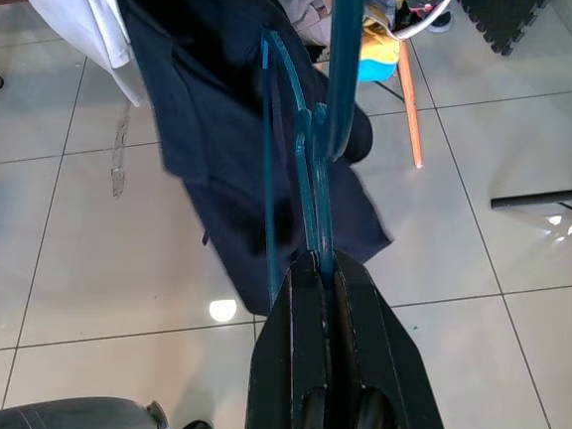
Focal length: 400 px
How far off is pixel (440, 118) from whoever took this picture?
about 104.6 cm

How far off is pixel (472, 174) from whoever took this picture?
about 94.5 cm

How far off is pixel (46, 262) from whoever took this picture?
about 102.2 cm

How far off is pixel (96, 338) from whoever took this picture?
about 89.1 cm

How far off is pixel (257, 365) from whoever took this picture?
about 7.1 cm

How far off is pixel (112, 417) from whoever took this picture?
about 40.8 cm

